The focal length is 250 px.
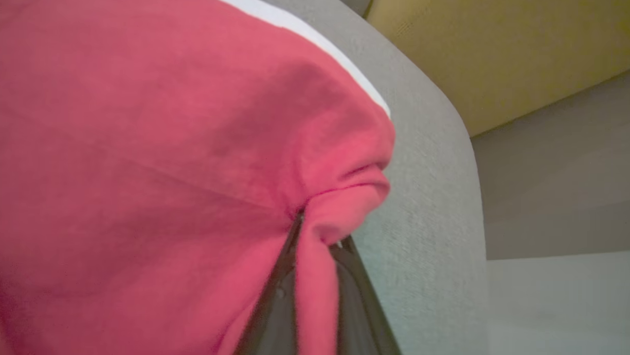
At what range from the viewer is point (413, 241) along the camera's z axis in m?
0.184

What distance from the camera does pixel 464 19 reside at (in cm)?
33.4

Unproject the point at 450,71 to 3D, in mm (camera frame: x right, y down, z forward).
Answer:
(208, -162, 396)

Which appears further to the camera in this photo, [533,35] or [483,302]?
[533,35]

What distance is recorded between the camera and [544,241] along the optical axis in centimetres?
46.7

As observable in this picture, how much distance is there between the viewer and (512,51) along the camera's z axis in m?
0.349

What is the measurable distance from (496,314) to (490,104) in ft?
1.621

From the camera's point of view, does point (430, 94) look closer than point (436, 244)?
No

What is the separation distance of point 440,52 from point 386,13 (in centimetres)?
10.4

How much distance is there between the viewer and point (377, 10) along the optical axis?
16.51 inches

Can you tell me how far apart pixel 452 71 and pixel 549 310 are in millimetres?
535

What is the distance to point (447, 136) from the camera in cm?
29.3

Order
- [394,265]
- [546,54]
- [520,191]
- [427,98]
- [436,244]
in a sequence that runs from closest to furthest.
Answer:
[394,265] < [436,244] < [427,98] < [546,54] < [520,191]

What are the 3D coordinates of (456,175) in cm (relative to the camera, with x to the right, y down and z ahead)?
(15.2, -0.2, 27.0)

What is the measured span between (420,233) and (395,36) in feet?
1.055

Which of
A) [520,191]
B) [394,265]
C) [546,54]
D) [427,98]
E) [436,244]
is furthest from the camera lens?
[520,191]

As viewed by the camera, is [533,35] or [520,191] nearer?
[533,35]

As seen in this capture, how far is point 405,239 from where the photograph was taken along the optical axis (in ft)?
0.593

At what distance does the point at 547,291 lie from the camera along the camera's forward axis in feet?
1.682

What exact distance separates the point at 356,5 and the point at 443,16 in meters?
0.145

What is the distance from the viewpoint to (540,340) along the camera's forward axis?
486mm

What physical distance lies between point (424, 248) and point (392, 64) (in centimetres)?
19.1

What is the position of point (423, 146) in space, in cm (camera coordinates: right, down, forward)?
(10.3, -2.9, 24.3)
